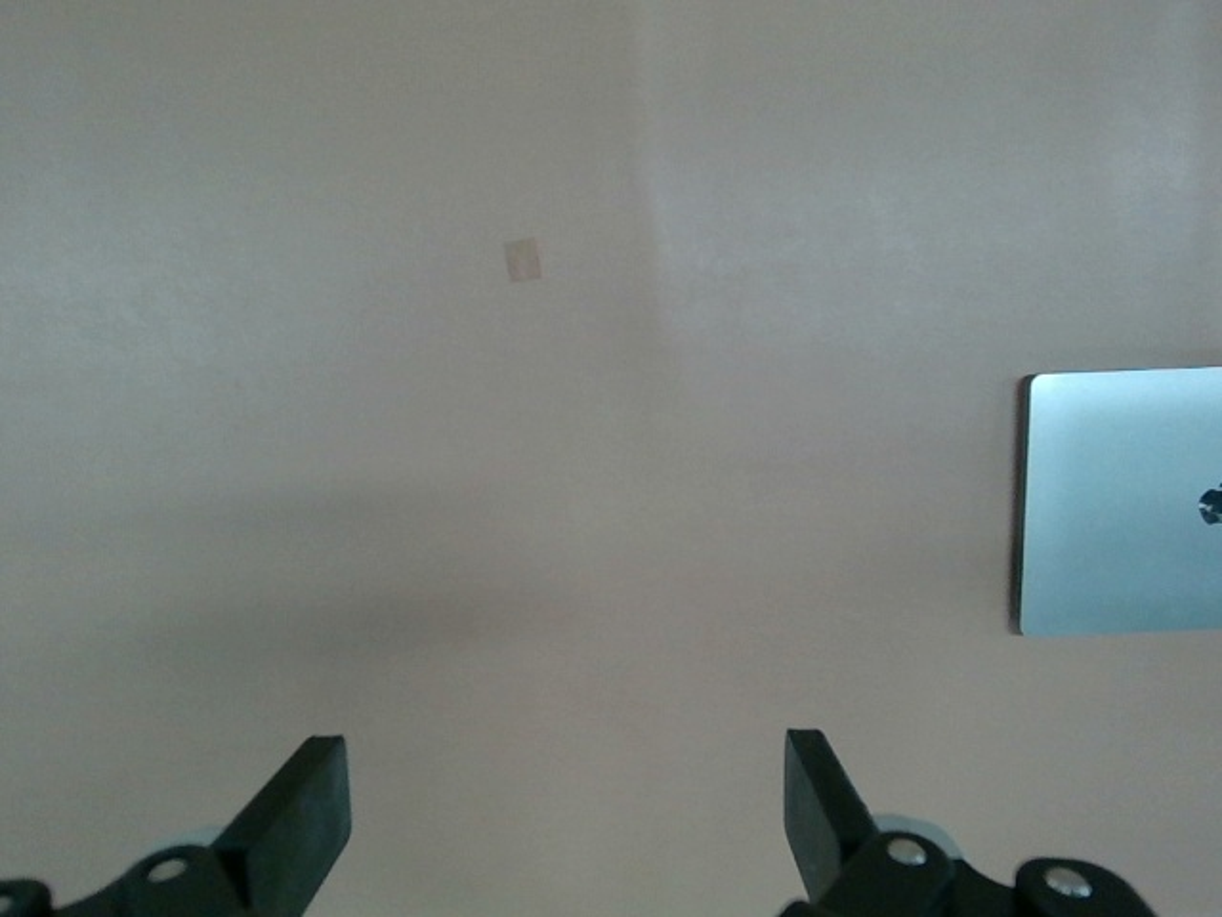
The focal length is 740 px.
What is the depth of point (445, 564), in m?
0.58
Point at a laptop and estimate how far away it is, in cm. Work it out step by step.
Location: (1117, 549)
Edges: (1117, 371), (1117, 633)
Apparent size = 633 - 371 = 262 px
True size ≈ 21.0 cm
Depth = focal length * true size / apparent size = 740 * 21.0 / 262 = 59.3 cm
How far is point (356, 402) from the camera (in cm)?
55.6
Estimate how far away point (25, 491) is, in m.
0.56
